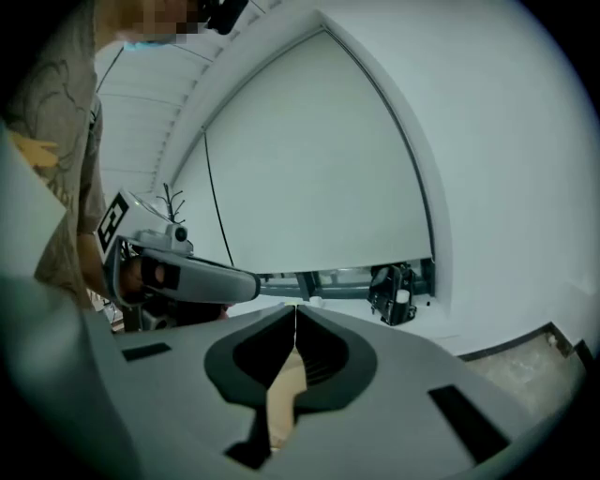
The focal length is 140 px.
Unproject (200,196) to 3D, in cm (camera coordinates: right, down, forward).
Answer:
(-130.5, -54.5, 164.9)

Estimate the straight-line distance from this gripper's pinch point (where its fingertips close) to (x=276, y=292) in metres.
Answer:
1.404

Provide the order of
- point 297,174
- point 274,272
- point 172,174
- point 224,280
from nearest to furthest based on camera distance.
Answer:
1. point 224,280
2. point 297,174
3. point 274,272
4. point 172,174

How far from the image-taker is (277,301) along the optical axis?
1256 mm

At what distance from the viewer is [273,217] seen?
3.516 feet

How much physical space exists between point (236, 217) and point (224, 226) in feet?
0.866

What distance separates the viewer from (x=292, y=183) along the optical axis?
3.056 ft

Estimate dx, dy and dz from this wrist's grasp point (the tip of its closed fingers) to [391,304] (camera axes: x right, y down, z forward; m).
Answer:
(0.480, 0.286, 0.494)

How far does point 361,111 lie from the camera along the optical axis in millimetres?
617

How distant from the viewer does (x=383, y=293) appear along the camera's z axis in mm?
673

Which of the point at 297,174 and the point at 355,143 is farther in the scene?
the point at 297,174

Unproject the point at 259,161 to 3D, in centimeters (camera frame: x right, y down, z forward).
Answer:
(-30.8, -60.6, 104.3)

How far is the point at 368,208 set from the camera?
72.8 centimetres

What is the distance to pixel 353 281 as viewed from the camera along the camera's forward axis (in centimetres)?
112.1

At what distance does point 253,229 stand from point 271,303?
2.305ft

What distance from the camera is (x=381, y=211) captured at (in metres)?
0.697

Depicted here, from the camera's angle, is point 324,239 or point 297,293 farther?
point 297,293

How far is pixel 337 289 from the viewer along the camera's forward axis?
1.092 m

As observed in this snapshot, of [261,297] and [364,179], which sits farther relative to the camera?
[261,297]

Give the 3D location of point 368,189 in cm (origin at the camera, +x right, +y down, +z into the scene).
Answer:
(39.0, -25.9, 70.9)

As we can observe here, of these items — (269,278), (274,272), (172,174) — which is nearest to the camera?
(274,272)

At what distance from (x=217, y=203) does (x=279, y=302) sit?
1.226 meters

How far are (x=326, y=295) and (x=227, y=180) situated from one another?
1.419 meters

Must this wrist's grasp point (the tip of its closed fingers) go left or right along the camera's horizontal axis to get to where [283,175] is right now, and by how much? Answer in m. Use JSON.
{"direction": "left", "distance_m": 0.092}

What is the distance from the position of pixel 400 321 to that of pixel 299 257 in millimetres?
739

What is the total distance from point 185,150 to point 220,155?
1096mm

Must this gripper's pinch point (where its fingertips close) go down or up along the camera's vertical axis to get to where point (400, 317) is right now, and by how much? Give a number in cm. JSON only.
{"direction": "down", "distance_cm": 35.5}
